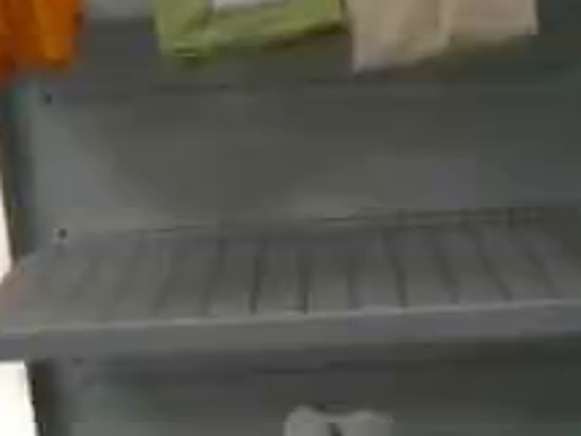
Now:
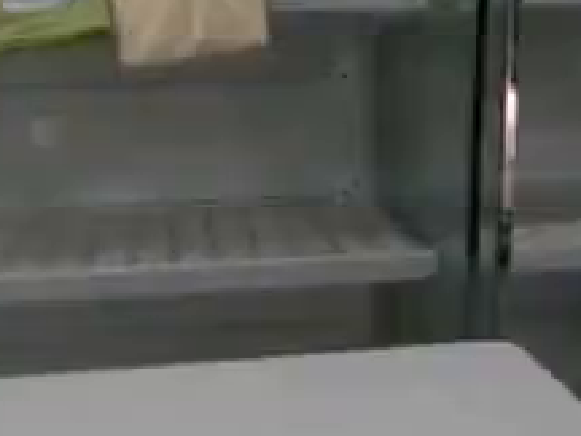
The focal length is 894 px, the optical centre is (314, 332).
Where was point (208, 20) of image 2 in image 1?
[462, 6]
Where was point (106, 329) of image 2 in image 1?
[309, 362]
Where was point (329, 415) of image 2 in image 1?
out of view
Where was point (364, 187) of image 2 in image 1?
out of view
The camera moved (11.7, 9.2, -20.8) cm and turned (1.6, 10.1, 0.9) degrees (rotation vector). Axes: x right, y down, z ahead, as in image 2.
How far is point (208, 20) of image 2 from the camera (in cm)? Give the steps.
In image 1: (462, 6)
Lens distortion: small
Without the rotation = (462, 6) rotated by (-1.6, -10.1, -0.9) degrees = (298, 37)
Shift in x = 298 - 208 = 90 px
Pixels from centre = 298 - 314 = -16 px
Depth = (focal length × move right - pixels from centre × move ahead) / shift = (894 × 11.7 - (-16) × (-20.8)) / 90 = (10459.8 - 332.8) / 90 = 10127 / 90 = 112.5 cm
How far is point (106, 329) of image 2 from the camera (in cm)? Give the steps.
In image 1: (309, 362)
Lens distortion: small
Without the rotation = (309, 362) rotated by (-1.6, -10.1, -0.9) degrees = (150, 389)
Shift in y = 389 - 329 = 60 px
Pixels from centre = 389 - 332 = 57 px
Depth = (focal length × move down - pixels from centre × move ahead) / shift = (894 × 9.2 - 57 × (-20.8)) / 60 = (8224.8 - (-1185.6)) / 60 = 9410.4 / 60 = 156.8 cm
